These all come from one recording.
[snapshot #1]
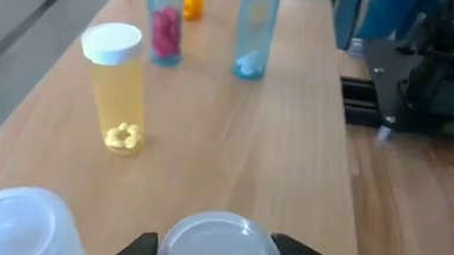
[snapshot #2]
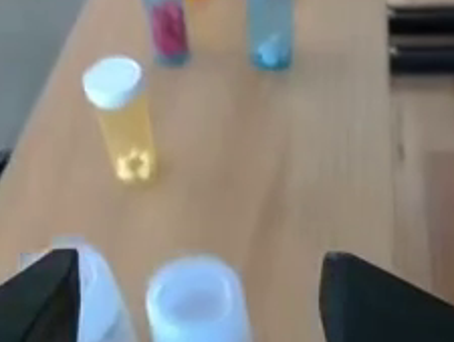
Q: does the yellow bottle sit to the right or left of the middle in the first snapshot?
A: left
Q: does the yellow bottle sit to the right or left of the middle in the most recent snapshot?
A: left
